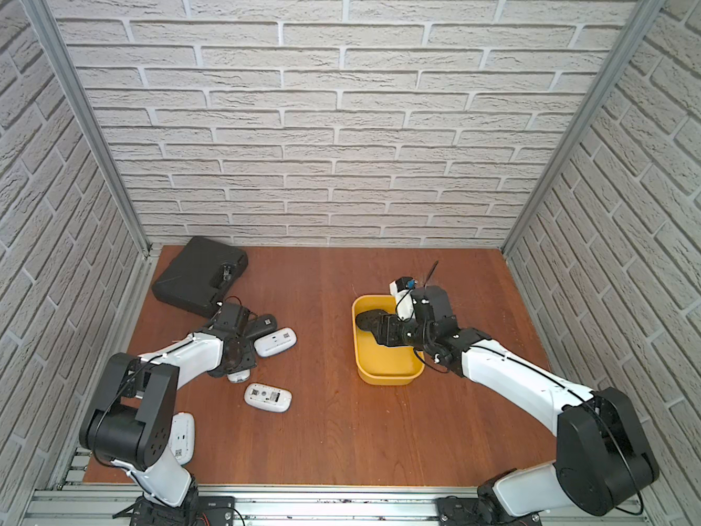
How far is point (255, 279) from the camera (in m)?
1.153
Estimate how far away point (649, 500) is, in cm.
75.7
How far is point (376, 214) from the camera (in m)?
1.174
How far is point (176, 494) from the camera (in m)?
0.624
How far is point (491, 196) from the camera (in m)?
1.120
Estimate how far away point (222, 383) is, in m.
0.932
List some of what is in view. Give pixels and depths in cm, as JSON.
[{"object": "black carrying case", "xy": [196, 280], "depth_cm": 107.0}]
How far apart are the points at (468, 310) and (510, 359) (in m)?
0.542
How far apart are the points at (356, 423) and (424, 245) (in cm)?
65.6
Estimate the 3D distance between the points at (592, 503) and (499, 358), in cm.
20.0
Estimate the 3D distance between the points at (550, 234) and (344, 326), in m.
0.631
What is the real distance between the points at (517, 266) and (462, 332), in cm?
71.4
